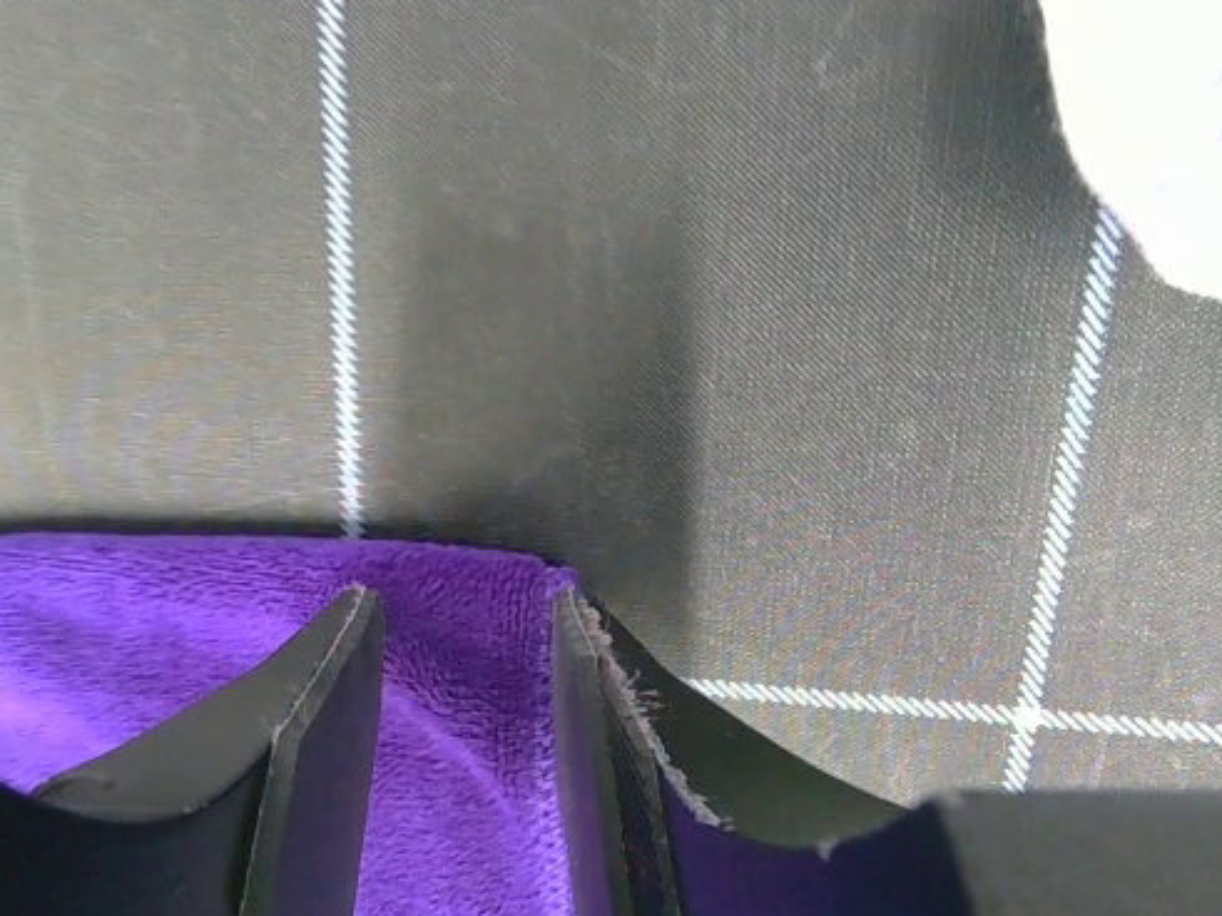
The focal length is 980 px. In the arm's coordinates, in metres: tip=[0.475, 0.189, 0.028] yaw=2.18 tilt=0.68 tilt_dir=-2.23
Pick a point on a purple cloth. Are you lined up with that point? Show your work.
Purple cloth: pixel (16, 650)
Spot straight below the gripper: (470, 607)
Offset right in the image: about -0.082 m
Offset up in the image: about -0.015 m
Image right, in the arm's axes = (cos(yaw), sin(yaw)) = (cos(2.18), sin(2.18)) = (-0.572, 0.820)
Image up, in the arm's axes = (-sin(yaw), cos(yaw)) = (-0.820, -0.572)
Move = offset right * image right + offset up * image up = -0.082 * (-0.572, 0.820) + (-0.015) * (-0.820, -0.572) = (0.059, -0.059) m
New position = tip + move = (0.475, 0.189) + (0.059, -0.059) = (0.534, 0.130) m
Length of the move = sqrt(0.059^2 + (-0.059)^2) = 0.083 m
Lined up (within 0.02 m)? 0.083 >= 0.02, so no
